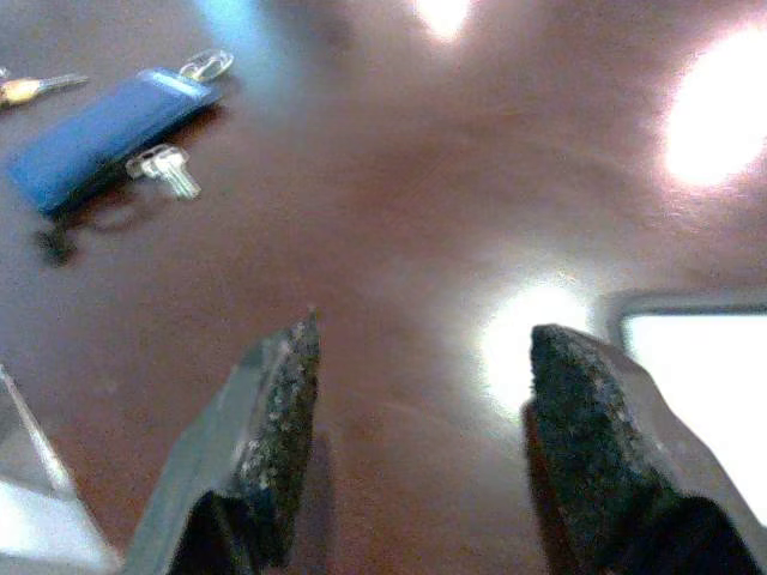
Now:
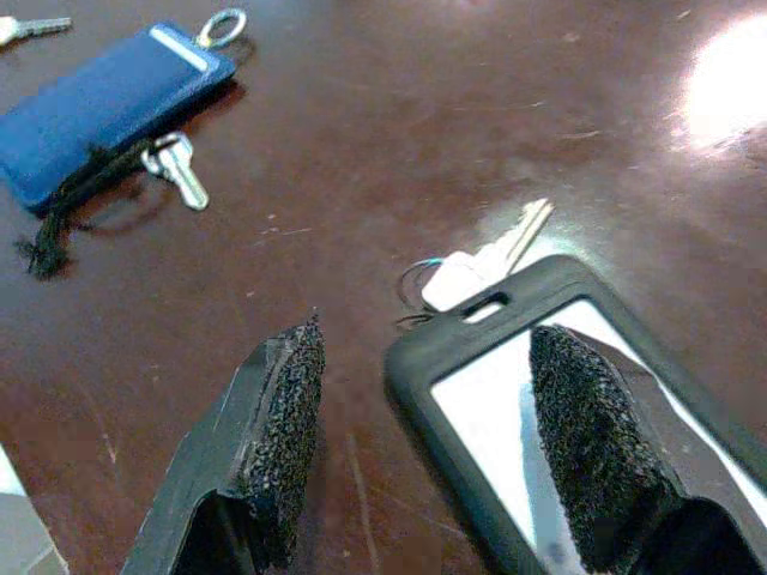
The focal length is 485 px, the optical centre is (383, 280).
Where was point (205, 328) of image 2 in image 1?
[191, 285]
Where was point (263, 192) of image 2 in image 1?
[244, 181]
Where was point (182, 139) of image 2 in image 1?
[176, 149]
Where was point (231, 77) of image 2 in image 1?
[219, 101]
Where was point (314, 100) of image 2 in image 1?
[290, 112]
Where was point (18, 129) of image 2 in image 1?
[37, 155]
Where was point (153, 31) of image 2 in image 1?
[155, 74]
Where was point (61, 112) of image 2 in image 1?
[74, 138]
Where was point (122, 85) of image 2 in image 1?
[127, 114]
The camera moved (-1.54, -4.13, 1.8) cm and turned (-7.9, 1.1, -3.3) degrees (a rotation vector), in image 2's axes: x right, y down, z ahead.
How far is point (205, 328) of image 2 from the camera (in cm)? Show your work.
Same point in image 1: (191, 285)
Lens distortion: small
Corrected for the turn = (191, 285) rotated by (7.9, -1.1, 3.3) degrees = (180, 206)
Shift in y = 206 − 328 = -122 px
Pixels from centre = 206 − 280 = -74 px
Depth = (focal length × move down − pixels from centre × move ahead) / shift = (485 × (-4.13) − (-74) × 1.8) / (-122) = (-2003.05 − (-133.2)) / (-122) = -1869.85 / (-122) = 15.3 cm
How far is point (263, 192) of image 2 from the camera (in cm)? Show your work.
Same point in image 1: (244, 181)
Lens distortion: small
Corrected for the turn = (244, 181) rotated by (7.9, -1.1, 3.3) degrees = (236, 99)
Shift in y = 99 − 192 = -93 px
Pixels from centre = 99 − 280 = -181 px
Depth = (focal length × move down − pixels from centre × move ahead) / shift = (485 × (-4.13) − (-181) × 1.8) / (-93) = (-2003.05 − (-325.8)) / (-93) = -1677.25 / (-93) = 18.0 cm
